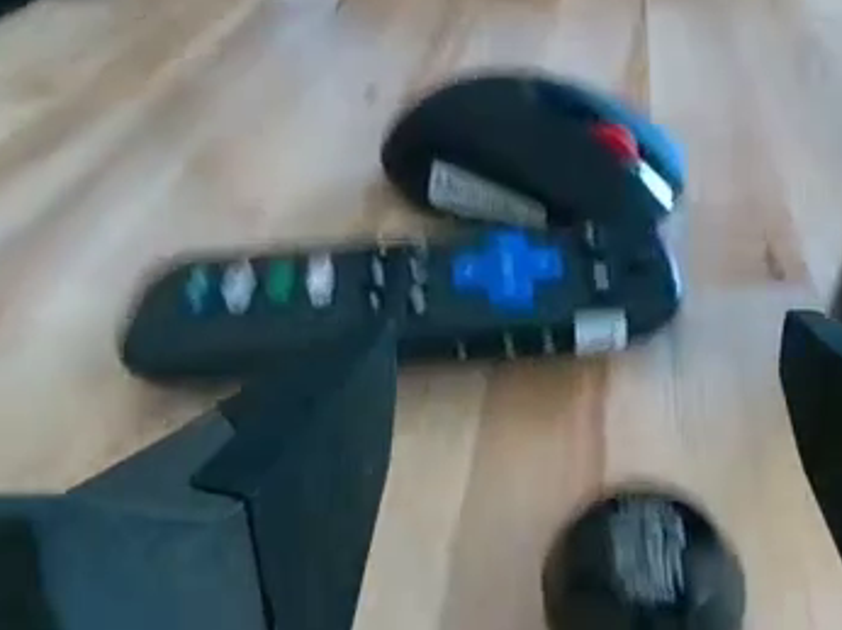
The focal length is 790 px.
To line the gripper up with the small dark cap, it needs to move 0.8 centimetres to the right.
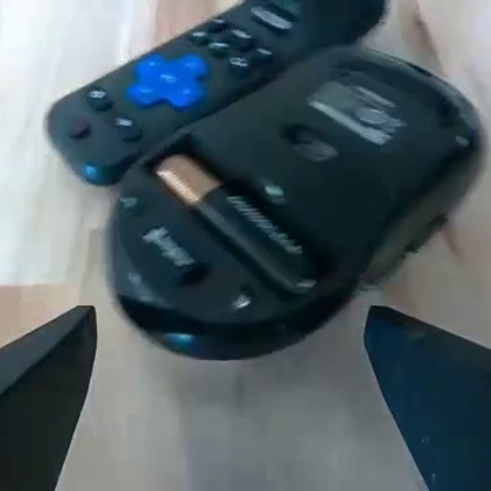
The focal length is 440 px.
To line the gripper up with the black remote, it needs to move 0.6 centimetres to the left.
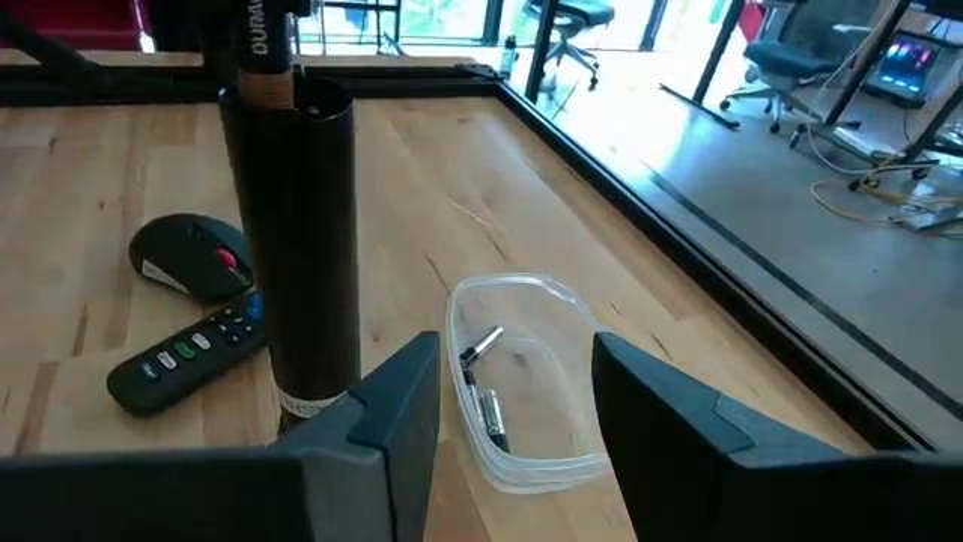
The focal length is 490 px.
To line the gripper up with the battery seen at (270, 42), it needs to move 6.2 centimetres to the left.
